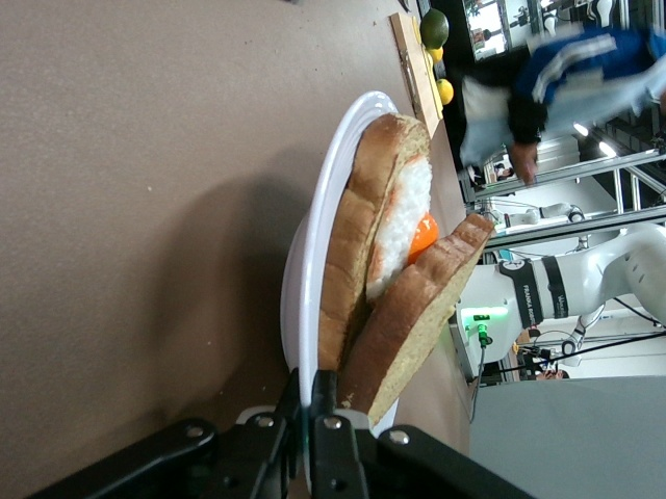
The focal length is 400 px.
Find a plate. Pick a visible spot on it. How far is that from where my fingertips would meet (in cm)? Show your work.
Where the fingertips would meet: at (310, 406), depth ≈ 16.4 cm
Plate: at (304, 269), depth ≈ 13.8 cm
Forward = object depth - fingertip depth = 13.8 - 16.4 = -2.6 cm
Right of the fingertips ≈ -0.1 cm
Down from the fingertips ≈ -5.7 cm
Straight-line distance = sqrt(forward^2 + right^2 + down^2) = sqrt((-2.6)^2 + (-0.1)^2 + (-5.7)^2) = 6.3 cm
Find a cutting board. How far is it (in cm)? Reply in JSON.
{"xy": [414, 59], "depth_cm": 80.3}
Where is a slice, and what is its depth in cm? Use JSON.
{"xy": [410, 316], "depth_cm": 17.9}
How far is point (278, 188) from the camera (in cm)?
23.7
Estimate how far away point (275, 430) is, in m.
0.113
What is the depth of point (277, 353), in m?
0.205
